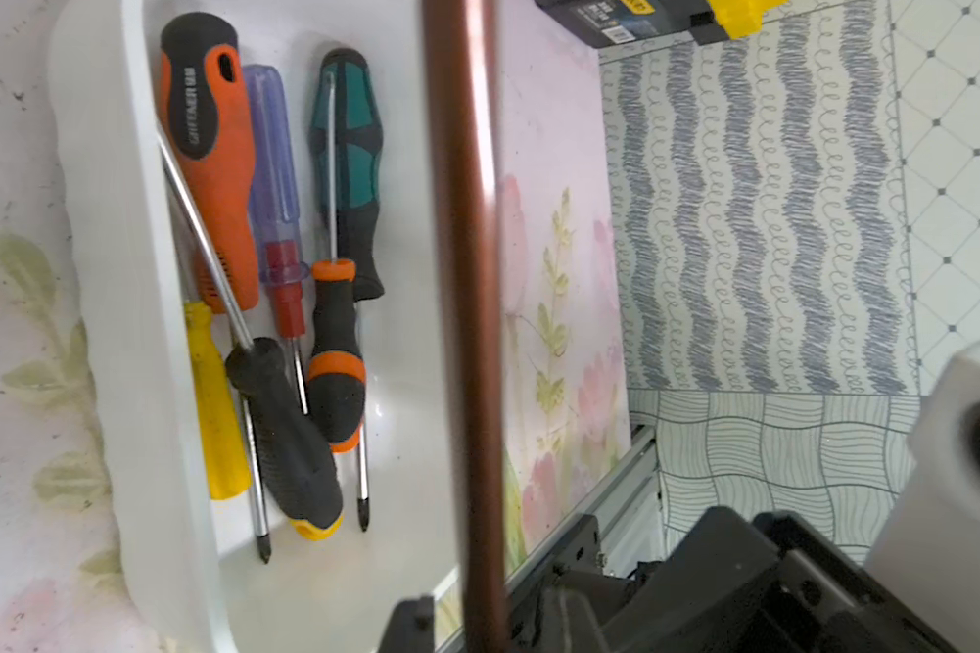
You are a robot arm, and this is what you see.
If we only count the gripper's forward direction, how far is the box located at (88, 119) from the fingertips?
about 127 millimeters

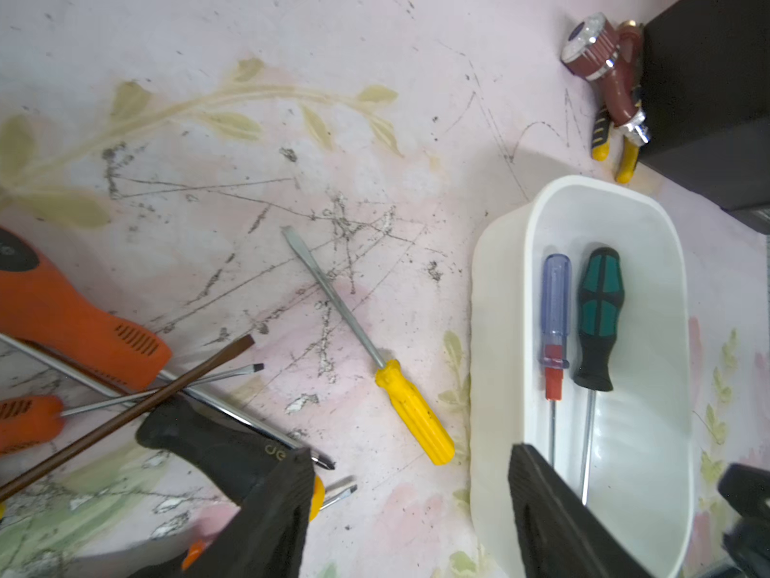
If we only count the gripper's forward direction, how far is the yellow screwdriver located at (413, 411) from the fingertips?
about 76 millimeters

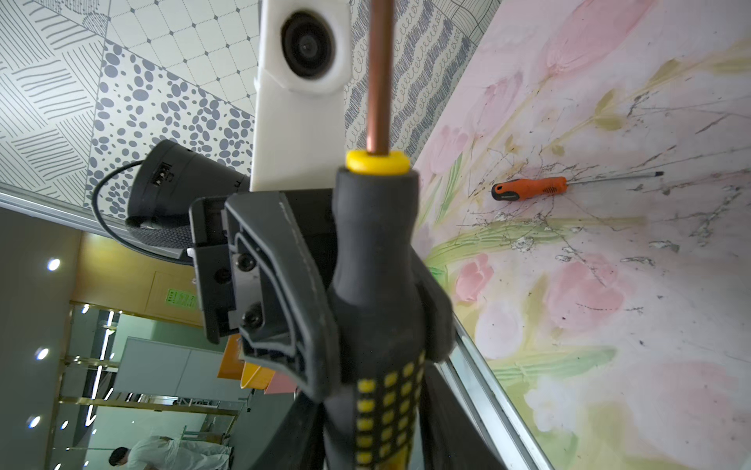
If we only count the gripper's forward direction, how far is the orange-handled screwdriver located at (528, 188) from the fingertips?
about 239 millimeters

